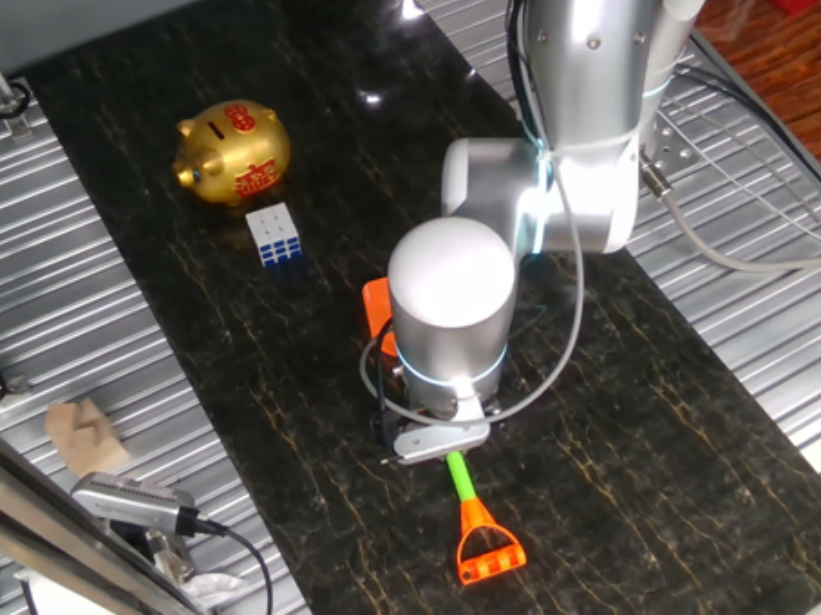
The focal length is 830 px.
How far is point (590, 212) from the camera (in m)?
0.686
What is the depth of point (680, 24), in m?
0.982
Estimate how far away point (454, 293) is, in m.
0.579
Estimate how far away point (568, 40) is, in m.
0.619
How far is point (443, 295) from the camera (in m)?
0.580
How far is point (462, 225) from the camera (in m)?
0.598
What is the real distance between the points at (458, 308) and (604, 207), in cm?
17.9
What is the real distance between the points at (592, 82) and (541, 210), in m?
0.111
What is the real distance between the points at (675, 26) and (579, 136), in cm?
41.1
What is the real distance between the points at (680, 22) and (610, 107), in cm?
40.7
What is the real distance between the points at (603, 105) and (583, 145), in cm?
3.5
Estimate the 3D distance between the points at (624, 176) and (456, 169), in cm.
13.7
